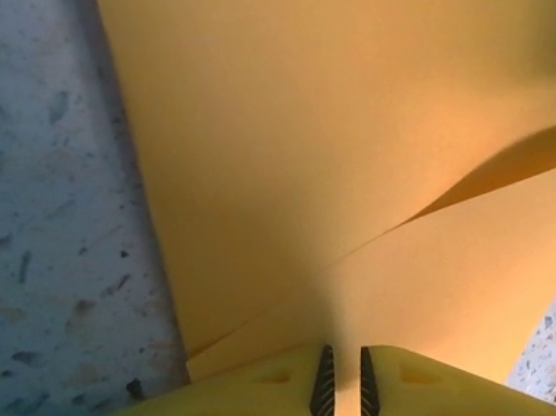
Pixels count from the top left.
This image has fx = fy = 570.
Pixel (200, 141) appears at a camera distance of 3 inches.
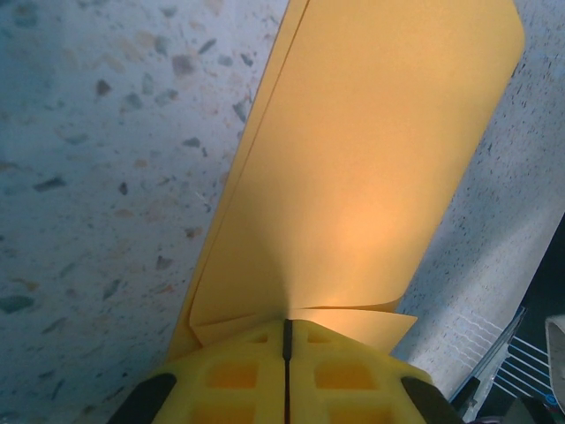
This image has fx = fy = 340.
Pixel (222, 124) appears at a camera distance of 2 inches.
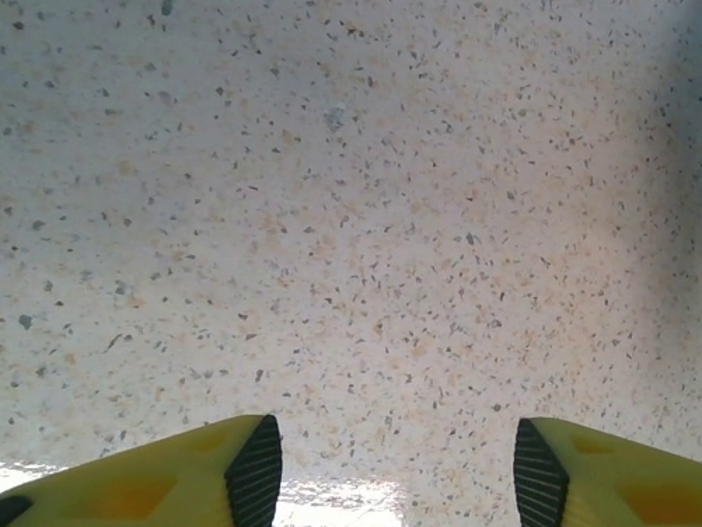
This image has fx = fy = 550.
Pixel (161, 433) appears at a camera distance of 7 inches.
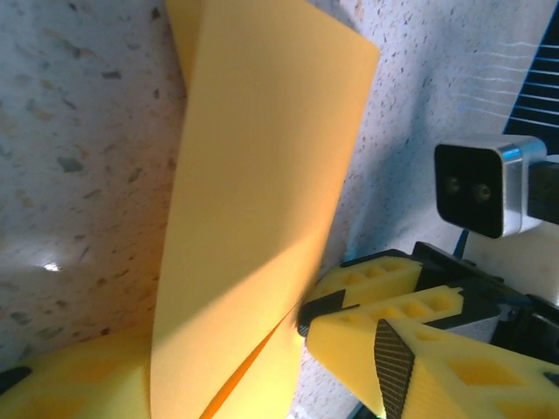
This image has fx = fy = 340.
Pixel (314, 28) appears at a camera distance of 3 inches.
